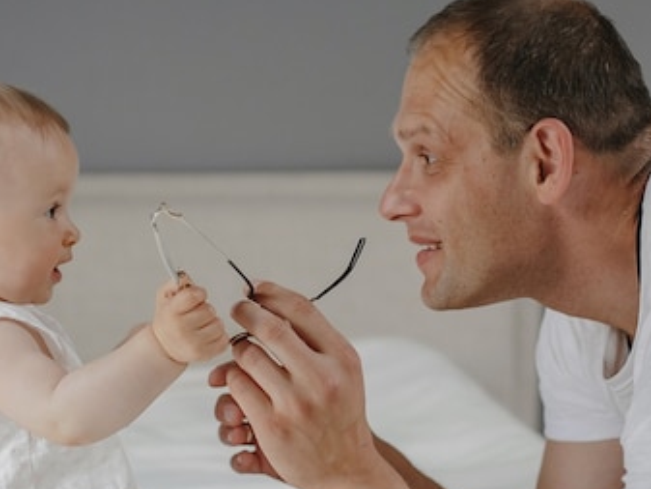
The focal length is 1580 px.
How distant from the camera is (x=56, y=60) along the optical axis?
10.8ft

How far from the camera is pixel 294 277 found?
127 inches

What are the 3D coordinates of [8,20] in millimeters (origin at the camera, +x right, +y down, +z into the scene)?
(-660, -467, 3291)

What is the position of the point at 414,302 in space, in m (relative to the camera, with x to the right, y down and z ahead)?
(0.18, 0.12, 3.25)

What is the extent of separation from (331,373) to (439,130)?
339mm

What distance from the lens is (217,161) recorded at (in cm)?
335

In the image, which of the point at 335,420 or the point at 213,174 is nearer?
the point at 335,420

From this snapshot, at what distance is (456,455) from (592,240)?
101cm

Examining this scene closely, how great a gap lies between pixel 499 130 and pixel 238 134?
1811 millimetres

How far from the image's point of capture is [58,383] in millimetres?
1442

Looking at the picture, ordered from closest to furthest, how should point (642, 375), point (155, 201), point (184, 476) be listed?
point (642, 375)
point (184, 476)
point (155, 201)

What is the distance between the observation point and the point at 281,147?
133 inches

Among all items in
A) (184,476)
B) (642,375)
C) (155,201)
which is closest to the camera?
(642,375)

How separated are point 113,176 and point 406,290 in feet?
2.12

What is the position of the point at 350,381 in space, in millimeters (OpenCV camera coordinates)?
(22, 123, 1410)

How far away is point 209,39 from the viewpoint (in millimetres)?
3339

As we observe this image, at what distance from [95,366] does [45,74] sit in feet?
6.43

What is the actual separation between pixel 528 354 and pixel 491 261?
1.71 meters

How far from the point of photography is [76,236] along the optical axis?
62.7 inches

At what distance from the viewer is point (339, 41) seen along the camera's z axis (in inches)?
132

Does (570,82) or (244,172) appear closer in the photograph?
(570,82)

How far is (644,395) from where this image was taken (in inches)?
54.3

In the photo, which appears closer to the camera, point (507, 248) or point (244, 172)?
point (507, 248)
